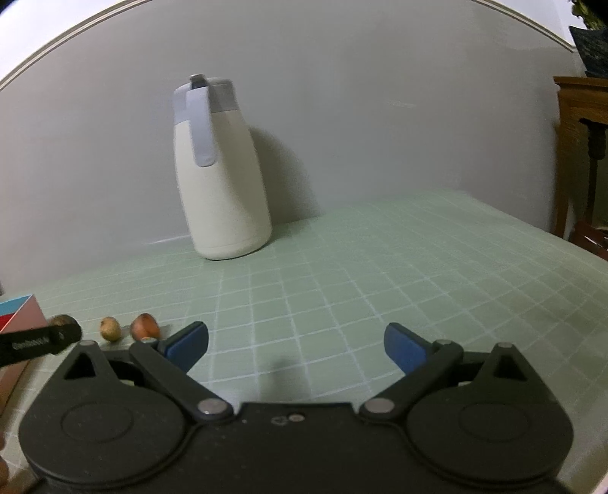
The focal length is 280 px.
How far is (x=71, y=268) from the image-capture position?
1.651ft

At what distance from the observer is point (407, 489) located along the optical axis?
0.106ft

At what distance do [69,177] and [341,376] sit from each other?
61.9 cm

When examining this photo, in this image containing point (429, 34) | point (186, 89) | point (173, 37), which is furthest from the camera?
point (429, 34)

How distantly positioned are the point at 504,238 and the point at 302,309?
305 mm

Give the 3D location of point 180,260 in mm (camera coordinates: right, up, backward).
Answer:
(-192, -5, -440)

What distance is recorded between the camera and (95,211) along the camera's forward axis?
47.1cm

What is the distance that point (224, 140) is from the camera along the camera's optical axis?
13.55 inches

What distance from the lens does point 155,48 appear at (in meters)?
0.37

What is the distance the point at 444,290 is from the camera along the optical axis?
0.25m

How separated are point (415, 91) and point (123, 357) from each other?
0.62m

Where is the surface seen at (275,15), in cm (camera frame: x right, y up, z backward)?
(-4.0, 45.1, -38.3)

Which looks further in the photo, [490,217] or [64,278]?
[64,278]

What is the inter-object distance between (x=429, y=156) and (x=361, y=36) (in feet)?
0.95

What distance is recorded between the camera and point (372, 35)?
0.42m

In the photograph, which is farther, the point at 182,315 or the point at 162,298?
the point at 162,298

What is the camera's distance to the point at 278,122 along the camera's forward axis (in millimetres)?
467

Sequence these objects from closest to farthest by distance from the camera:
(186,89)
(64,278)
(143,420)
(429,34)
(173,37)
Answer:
(143,420) → (186,89) → (173,37) → (429,34) → (64,278)

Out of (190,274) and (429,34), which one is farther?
(429,34)

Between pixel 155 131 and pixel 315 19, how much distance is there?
0.37 m

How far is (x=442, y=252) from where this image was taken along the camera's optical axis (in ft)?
1.06

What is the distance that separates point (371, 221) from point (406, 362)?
38.2 cm

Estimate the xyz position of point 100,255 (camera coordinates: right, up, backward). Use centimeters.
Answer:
(-42.3, 0.6, -50.5)
